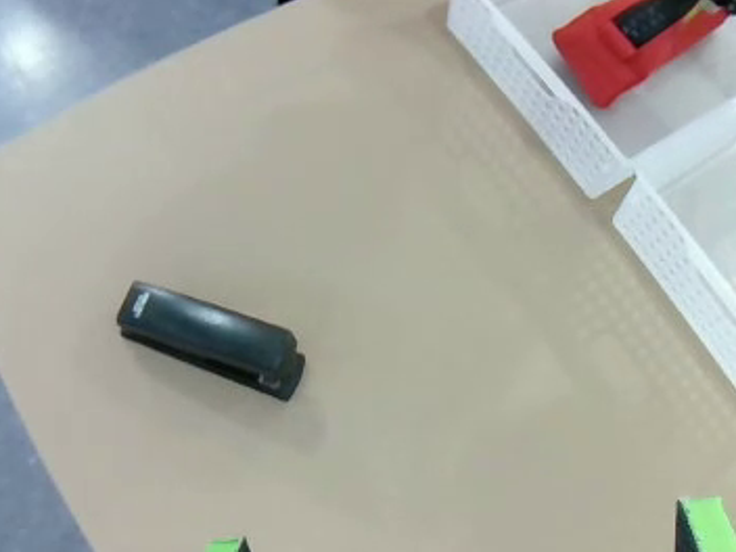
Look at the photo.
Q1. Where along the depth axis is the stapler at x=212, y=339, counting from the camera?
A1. roughly 438 millimeters

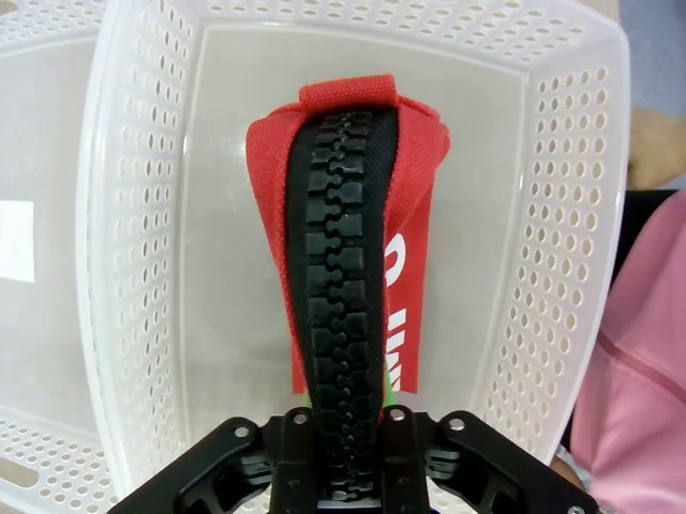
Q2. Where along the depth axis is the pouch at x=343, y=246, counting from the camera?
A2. roughly 82 millimeters

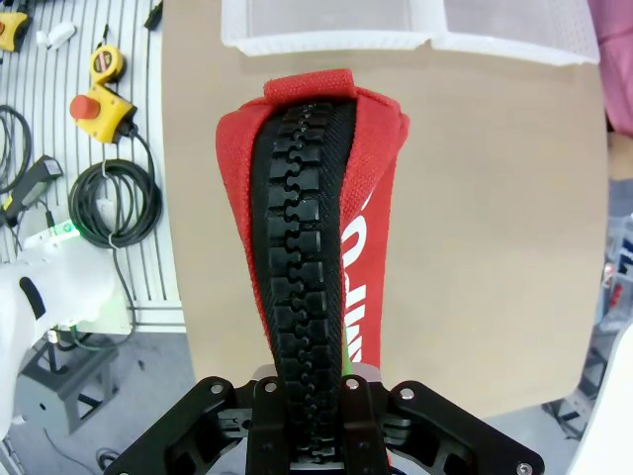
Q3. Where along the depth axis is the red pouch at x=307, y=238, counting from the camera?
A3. roughly 79 millimeters

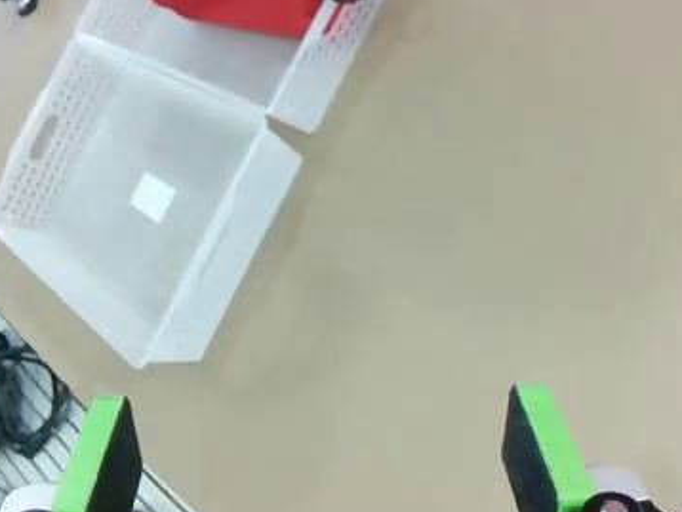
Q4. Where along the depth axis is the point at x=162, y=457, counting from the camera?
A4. roughly 570 millimeters

